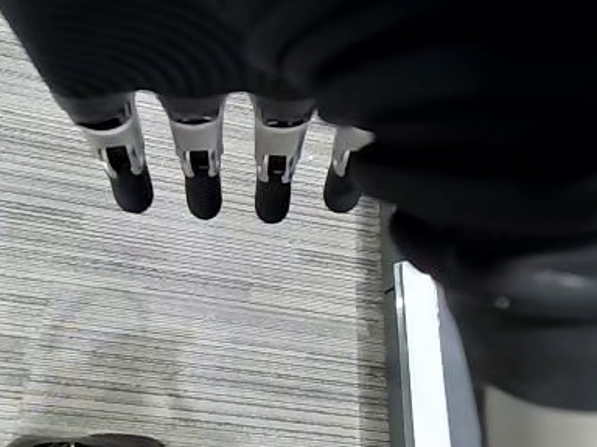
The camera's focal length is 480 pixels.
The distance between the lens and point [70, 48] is 7.8cm.
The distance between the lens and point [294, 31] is 6.6cm.
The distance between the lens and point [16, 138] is 66.5cm.
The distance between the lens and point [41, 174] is 65.2cm.
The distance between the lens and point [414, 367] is 53.0cm.
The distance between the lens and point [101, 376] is 56.1cm.
